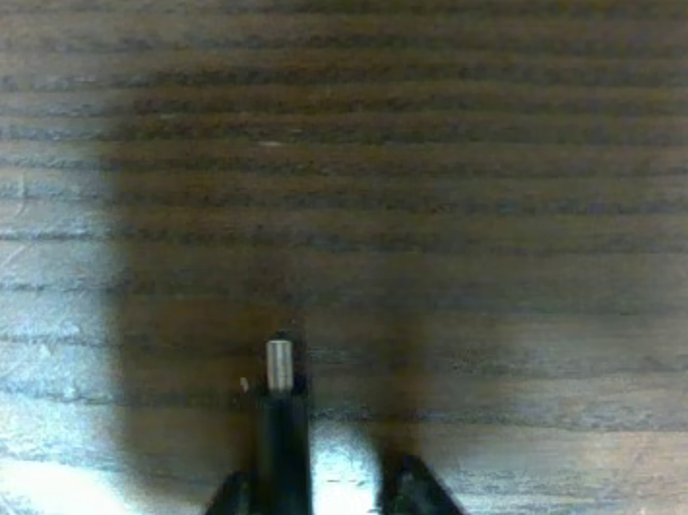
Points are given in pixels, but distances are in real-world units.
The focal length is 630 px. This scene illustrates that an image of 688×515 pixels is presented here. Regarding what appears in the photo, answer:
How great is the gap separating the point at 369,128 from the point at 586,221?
0.103 ft

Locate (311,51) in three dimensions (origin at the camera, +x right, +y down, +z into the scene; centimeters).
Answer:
(-0.4, -2.5, 7.8)

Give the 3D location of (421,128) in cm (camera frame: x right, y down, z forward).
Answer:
(1.0, -1.6, 8.2)

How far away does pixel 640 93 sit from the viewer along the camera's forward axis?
0.269 ft

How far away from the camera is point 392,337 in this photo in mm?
89

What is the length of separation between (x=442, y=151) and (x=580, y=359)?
0.118 ft

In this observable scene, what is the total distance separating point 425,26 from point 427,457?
0.060 meters

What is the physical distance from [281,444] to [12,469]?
0.042 m

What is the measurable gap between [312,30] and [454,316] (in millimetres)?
42

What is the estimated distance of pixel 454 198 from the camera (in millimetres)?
84

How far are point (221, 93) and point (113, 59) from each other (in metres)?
0.014

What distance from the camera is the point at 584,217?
0.086 metres

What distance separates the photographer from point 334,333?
0.289 feet

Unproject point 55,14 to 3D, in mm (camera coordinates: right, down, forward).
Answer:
(-35, -29, 75)

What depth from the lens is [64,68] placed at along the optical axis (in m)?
0.077

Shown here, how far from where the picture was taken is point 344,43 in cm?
7.8

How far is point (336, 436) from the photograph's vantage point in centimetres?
9.2

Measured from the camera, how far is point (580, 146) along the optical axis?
3.28 inches
